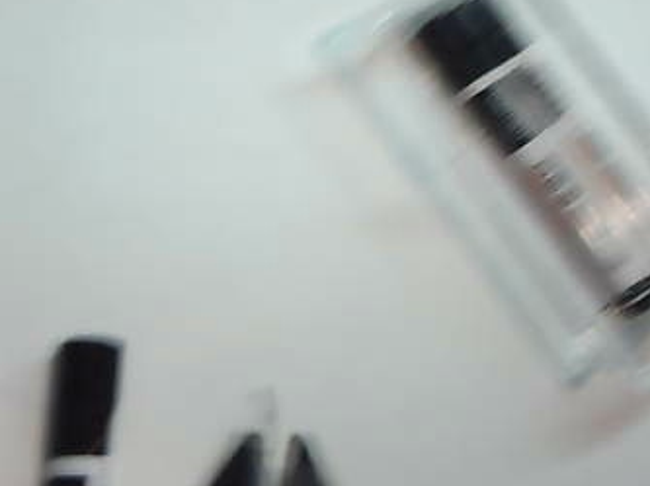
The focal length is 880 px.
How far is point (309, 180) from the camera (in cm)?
32.3
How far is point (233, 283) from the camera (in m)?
0.291
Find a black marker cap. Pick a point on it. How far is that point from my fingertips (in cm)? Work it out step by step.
Where the fingertips would meet: at (271, 470), depth ~ 9.5 cm
Black marker cap: at (88, 362), depth ~ 25.2 cm
Forward = object depth - fingertip depth = 25.2 - 9.5 = 15.7 cm
Right of the fingertips ~ -6.7 cm
Down from the fingertips ~ 3.2 cm
Distance = sqrt(forward**2 + right**2 + down**2) = sqrt(15.7**2 + (-6.7)**2 + 3.2**2) = 17.4 cm
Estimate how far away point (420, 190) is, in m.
0.346
